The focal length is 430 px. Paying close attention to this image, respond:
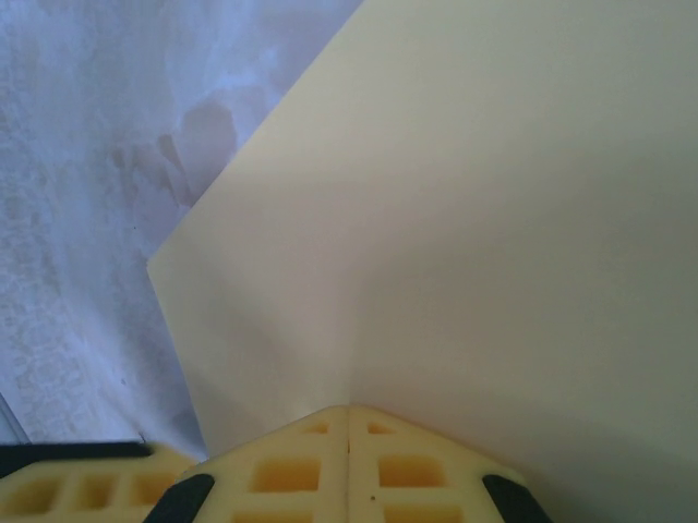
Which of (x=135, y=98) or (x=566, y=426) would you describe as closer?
(x=566, y=426)

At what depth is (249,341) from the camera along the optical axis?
0.11m

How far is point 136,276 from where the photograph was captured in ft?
0.51

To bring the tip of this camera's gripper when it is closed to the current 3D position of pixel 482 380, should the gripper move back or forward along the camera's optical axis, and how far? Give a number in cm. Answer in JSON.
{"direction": "back", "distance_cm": 2.3}

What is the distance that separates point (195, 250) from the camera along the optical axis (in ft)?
0.41

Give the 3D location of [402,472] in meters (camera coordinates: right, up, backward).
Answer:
(0.009, -0.035, -0.072)

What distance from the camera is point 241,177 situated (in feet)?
0.34

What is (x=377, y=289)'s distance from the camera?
0.08 metres

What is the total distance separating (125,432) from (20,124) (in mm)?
164

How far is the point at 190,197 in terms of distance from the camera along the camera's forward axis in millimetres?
119

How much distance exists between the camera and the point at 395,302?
0.259 ft

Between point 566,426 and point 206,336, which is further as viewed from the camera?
point 206,336

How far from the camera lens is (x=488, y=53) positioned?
0.06 metres

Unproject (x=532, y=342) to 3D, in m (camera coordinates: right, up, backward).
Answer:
(0.027, -0.011, -0.064)

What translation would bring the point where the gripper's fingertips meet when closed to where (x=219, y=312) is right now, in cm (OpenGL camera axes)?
(-3.7, 2.2, -2.7)

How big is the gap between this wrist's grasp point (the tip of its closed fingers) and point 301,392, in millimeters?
16

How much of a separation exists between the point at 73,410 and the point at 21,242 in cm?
10.8

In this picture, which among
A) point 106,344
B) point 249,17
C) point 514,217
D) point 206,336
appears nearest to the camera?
point 514,217

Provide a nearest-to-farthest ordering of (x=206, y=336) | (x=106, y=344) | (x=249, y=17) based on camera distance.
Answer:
(x=249, y=17)
(x=206, y=336)
(x=106, y=344)

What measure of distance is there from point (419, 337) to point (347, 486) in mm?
28

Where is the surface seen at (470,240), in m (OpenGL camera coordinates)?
(0.019, 0.004, -0.067)

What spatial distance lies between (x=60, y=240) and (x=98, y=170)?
7.2 centimetres

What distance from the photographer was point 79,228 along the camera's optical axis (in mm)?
187

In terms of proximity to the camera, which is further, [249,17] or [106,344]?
[106,344]

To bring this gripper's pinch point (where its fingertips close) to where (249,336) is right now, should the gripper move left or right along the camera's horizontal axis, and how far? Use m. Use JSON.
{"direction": "left", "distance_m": 0.027}

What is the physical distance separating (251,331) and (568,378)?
7.6 cm

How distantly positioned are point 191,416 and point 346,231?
0.10m
